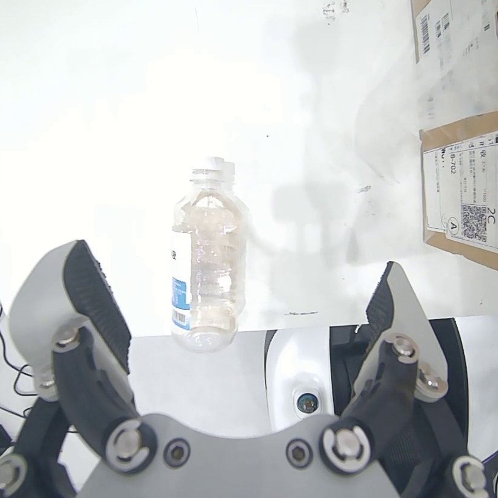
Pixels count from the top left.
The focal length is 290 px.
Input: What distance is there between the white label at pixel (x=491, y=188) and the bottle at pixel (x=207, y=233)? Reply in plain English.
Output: They're about 222 millimetres apart.
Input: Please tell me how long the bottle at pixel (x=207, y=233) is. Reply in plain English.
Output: I'd say 190 millimetres.
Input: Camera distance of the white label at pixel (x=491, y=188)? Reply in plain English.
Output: 194 millimetres or so.
